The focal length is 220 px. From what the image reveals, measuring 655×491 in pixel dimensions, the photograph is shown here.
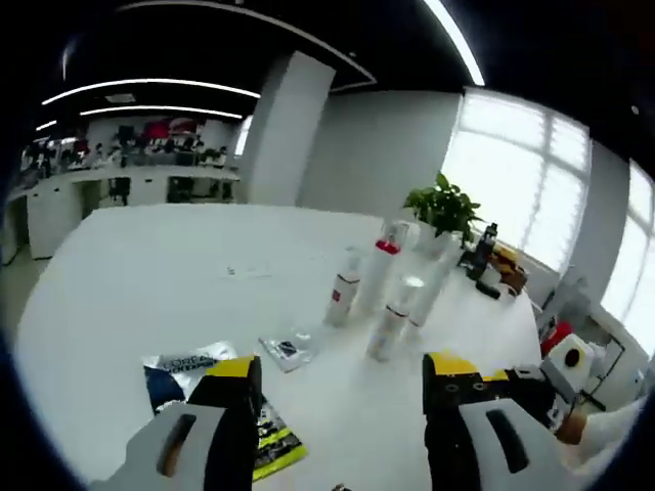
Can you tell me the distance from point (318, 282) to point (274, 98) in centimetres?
261.2

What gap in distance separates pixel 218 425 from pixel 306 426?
15.1cm

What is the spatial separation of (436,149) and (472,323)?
2256mm

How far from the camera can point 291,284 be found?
15.29 inches

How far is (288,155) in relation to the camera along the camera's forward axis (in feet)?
8.03

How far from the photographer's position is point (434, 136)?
6.628 ft

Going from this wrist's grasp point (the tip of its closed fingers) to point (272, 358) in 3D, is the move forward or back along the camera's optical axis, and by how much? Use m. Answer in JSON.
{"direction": "forward", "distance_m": 0.102}

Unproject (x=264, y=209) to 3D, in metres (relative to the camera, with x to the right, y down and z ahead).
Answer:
(-0.306, -0.206, 0.856)

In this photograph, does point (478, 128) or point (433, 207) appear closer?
point (433, 207)

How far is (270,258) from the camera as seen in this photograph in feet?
1.52

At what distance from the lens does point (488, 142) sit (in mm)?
1610

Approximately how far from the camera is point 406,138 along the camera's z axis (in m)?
2.26

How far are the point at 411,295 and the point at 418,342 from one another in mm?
138

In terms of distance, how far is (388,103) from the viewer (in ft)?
7.73

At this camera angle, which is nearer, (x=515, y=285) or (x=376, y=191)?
(x=515, y=285)

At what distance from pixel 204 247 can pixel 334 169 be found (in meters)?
2.97

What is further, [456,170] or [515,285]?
[456,170]

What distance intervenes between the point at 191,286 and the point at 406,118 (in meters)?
2.86

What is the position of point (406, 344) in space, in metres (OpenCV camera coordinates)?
(0.110, 0.137, 0.315)

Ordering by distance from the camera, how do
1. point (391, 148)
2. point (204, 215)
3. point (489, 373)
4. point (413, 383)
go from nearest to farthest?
point (413, 383), point (489, 373), point (204, 215), point (391, 148)

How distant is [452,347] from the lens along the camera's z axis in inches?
12.96

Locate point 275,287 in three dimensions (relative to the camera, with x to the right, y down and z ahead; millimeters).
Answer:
(-107, 51, 364)

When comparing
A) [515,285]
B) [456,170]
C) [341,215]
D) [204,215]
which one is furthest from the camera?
[456,170]

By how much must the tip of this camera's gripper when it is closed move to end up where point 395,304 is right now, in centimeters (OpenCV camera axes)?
(7.1, 0.4, 12.1)

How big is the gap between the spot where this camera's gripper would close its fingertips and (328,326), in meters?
0.19

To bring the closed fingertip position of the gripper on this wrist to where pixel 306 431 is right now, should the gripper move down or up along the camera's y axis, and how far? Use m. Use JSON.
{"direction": "down", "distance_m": 0.110}

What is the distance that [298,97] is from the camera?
212.9 cm
